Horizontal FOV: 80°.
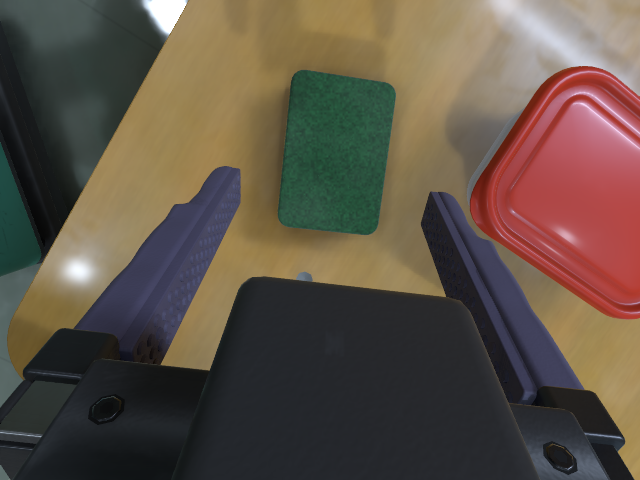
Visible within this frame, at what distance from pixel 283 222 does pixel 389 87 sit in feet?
0.34

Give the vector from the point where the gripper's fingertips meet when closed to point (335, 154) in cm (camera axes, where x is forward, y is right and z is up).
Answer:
(6.7, 0.4, 3.4)

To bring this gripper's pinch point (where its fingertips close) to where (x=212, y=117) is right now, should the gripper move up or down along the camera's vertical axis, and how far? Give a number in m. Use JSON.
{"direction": "up", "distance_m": 0.063}

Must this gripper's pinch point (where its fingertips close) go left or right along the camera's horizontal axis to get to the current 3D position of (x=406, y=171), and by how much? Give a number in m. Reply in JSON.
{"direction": "right", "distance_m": 0.056}

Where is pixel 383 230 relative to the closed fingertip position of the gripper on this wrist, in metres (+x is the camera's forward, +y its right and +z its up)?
(0.111, 0.041, -0.012)

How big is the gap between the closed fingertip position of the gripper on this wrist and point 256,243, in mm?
116

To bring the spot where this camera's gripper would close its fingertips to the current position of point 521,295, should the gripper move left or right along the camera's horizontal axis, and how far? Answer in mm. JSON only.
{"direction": "right", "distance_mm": 51}

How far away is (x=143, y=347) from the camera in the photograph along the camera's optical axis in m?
0.08

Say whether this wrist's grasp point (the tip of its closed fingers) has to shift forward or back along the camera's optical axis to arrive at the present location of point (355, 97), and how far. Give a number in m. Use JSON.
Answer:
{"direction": "forward", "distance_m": 0.063}

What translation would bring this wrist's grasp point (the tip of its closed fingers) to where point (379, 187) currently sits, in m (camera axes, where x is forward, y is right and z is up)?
(0.073, 0.032, 0.014)

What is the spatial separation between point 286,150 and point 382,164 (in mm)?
60

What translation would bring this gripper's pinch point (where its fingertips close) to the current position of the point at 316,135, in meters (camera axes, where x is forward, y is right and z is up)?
(0.064, -0.008, 0.045)

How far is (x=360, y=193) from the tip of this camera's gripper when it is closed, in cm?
7.6

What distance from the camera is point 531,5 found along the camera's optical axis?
0.27 meters

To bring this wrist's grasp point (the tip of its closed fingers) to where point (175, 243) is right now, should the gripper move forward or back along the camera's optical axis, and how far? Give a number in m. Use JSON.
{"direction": "back", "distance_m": 0.059}

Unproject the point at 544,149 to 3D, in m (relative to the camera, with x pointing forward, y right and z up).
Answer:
(0.227, 0.134, 0.054)

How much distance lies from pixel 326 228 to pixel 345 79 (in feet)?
0.30

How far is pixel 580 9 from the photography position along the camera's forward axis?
270mm

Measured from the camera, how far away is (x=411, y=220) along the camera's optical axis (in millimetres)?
279

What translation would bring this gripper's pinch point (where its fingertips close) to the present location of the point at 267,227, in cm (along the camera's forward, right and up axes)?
(10.1, -4.3, -1.0)
